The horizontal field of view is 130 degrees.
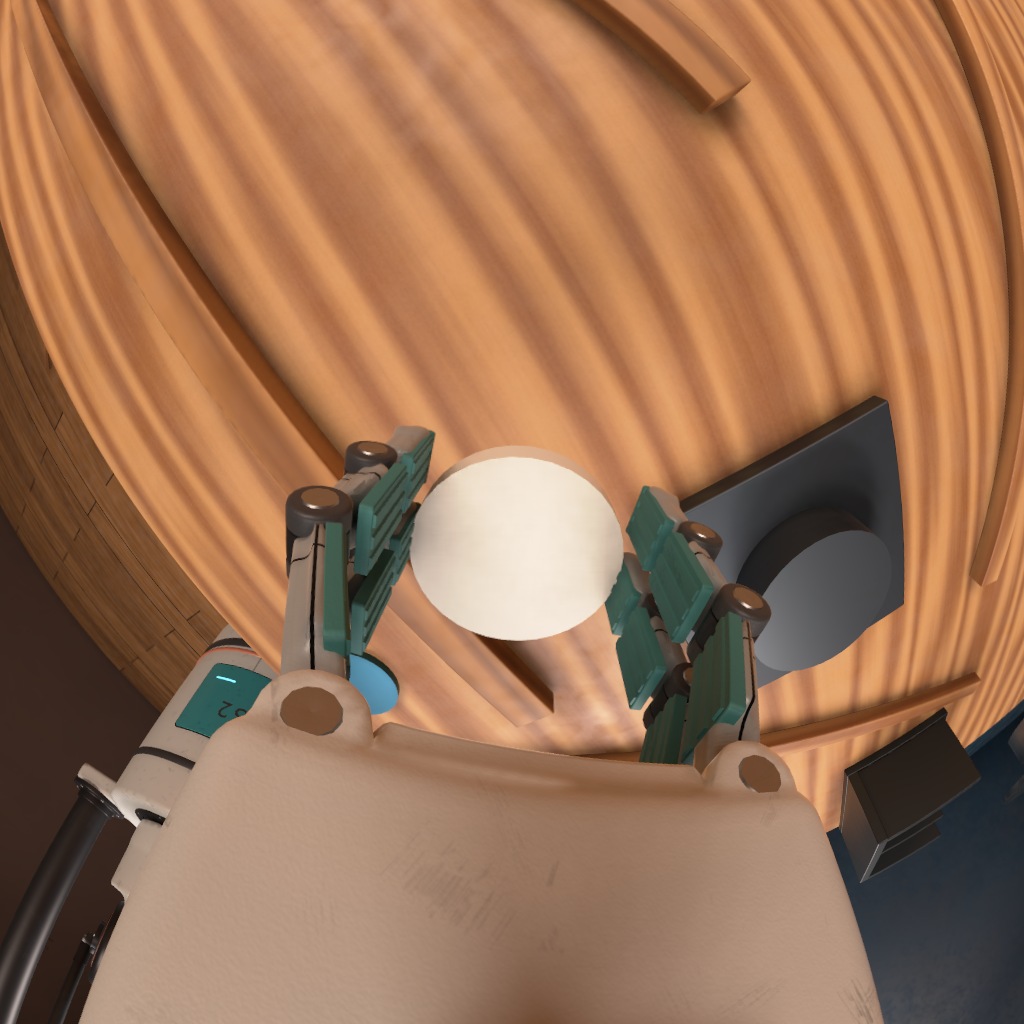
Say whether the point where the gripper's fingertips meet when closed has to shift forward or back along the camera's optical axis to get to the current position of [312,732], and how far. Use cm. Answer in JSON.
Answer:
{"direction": "back", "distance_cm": 10.5}

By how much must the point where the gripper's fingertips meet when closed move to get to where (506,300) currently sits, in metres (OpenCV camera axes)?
(-0.007, -0.135, 0.101)

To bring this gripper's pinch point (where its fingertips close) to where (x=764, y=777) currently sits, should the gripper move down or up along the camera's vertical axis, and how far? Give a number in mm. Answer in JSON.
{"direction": "down", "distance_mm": 30}

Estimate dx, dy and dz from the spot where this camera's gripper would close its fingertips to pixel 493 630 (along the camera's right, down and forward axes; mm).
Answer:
(-11, 37, 24)

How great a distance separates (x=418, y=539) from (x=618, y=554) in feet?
0.231

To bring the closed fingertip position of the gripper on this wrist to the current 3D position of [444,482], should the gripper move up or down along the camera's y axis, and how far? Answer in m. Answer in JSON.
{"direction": "up", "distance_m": 0.019}

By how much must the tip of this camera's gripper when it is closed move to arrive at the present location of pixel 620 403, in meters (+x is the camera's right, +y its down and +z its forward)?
(0.065, -0.078, 0.126)

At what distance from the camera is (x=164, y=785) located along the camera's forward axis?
1.040 feet

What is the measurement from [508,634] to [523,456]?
73 mm

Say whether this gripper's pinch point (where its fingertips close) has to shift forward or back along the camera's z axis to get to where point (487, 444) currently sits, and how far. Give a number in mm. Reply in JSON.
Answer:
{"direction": "forward", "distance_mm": 142}

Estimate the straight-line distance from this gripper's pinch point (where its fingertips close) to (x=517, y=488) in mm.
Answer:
17

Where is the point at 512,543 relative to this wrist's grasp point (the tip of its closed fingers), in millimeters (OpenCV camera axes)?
(-4, 2, 7)

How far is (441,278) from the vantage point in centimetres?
24.5

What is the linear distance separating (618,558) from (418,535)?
0.071 metres

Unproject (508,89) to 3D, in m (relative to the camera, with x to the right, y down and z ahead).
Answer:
(-0.002, -0.253, 0.188)

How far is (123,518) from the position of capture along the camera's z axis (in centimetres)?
130.3

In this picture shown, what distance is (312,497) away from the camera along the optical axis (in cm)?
8.9

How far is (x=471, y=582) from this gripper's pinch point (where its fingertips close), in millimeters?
29

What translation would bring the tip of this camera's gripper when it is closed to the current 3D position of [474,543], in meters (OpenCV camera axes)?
(-0.017, 0.002, 0.007)

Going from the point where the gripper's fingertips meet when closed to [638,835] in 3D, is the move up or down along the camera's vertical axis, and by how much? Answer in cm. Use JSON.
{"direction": "down", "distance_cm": 2.7}
